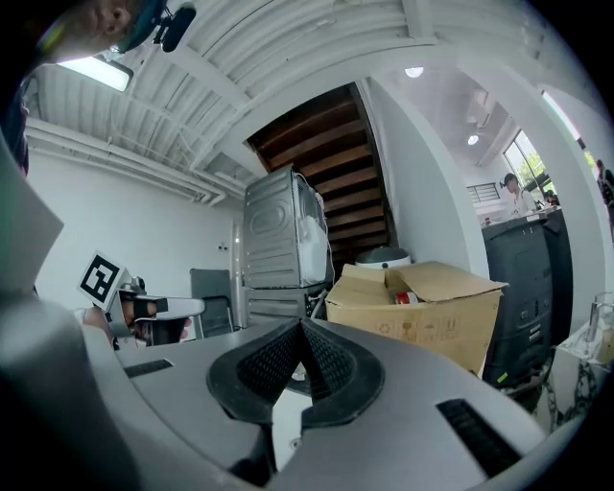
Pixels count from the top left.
Of point [191, 218] and point [395, 256], which one is farther from the camera?
=> point [191, 218]
I want the depth gap: how far behind point [435, 234] is point [409, 209]? (in inches) Roughly is fine. Just the number.
=> 18
How far into the scene is point [224, 270], counting from the camera? (in inches) Roughly is fine. Just the number.
=> 83
Estimate how far point [191, 218] lies from point [395, 256] in the physical scene. (in inches) Roughly is fine. Just the number.
=> 106
In three-dimensional space, how far apart are point [409, 209] and point [245, 230]? (in inches) Roughly is fine. Just the number.
=> 57
Distance from point [224, 270] to point [227, 205]? (in inches) Roughly is fine. Just the number.
=> 48
